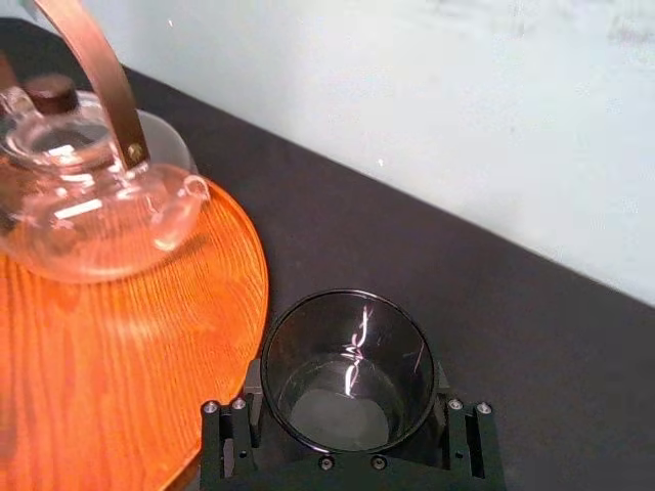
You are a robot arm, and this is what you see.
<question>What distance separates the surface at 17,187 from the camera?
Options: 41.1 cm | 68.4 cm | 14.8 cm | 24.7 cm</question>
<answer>24.7 cm</answer>
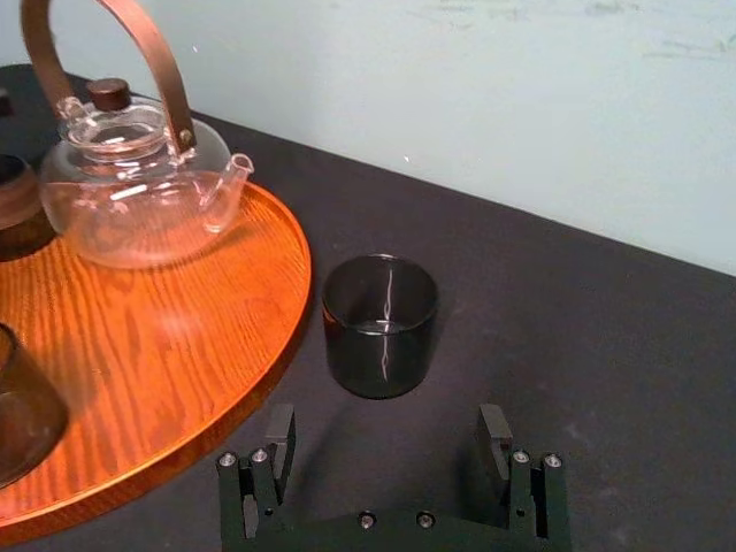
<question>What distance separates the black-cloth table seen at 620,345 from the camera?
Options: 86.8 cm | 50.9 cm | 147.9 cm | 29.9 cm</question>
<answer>29.9 cm</answer>
